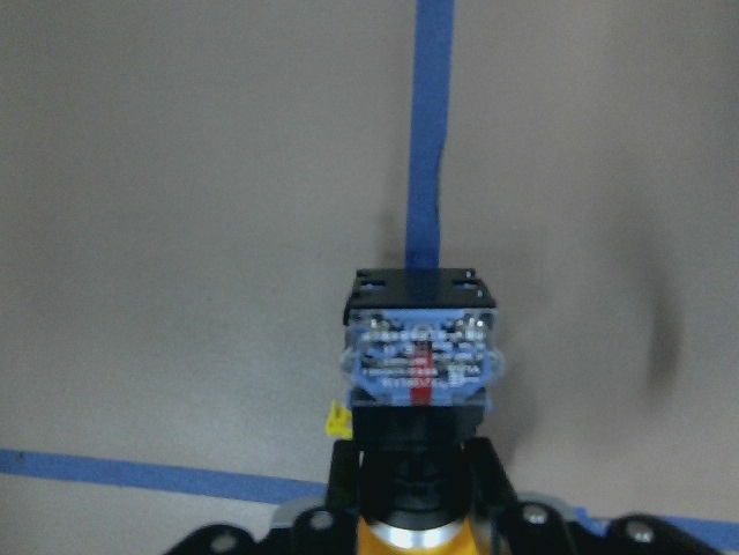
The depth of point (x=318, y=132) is 156 mm.
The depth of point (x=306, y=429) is 174 mm.
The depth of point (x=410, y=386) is 128 mm.
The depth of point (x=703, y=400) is 155 mm.
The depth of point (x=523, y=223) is 153 mm.
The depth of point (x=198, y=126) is 161 mm.
